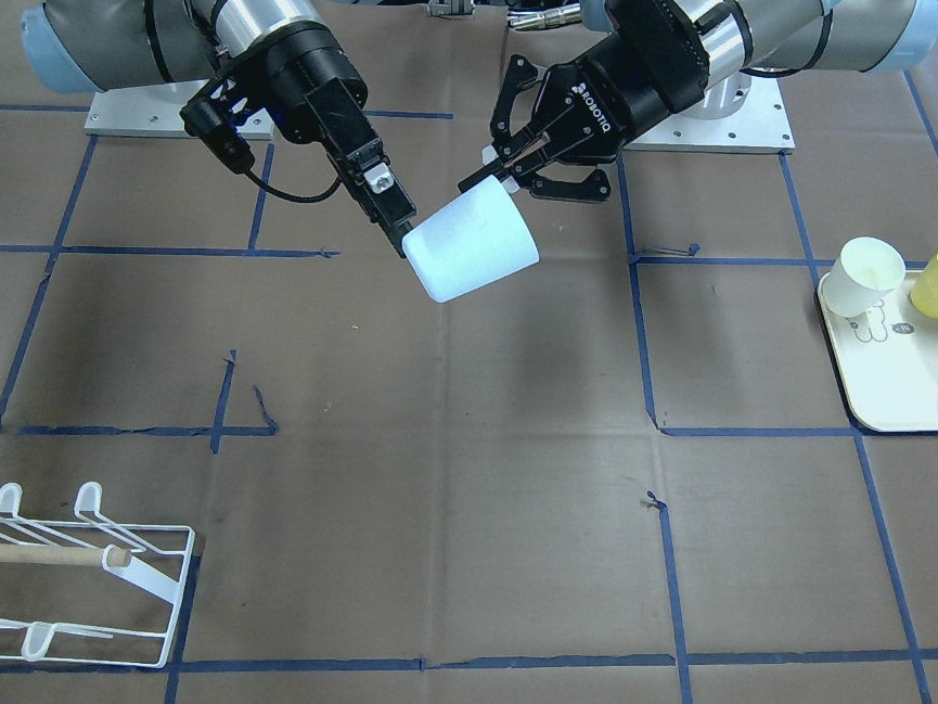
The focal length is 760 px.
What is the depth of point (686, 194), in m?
1.037
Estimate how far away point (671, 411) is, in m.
0.879
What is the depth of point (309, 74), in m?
0.547
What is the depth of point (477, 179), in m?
0.565
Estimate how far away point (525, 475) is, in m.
0.831
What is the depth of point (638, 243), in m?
0.995
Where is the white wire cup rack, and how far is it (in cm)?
(84, 589), 74.9 cm
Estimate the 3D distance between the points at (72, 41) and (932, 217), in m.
1.041
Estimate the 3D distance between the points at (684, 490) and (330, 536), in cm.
38.5
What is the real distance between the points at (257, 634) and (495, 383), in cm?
35.9
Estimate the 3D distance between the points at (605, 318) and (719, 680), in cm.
41.6
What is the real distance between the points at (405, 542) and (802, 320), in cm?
55.5
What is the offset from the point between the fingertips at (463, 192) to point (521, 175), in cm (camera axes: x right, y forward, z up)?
4.3, -1.1, 1.1
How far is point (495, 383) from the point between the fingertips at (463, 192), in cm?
35.8
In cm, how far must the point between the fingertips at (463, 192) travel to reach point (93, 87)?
35.9
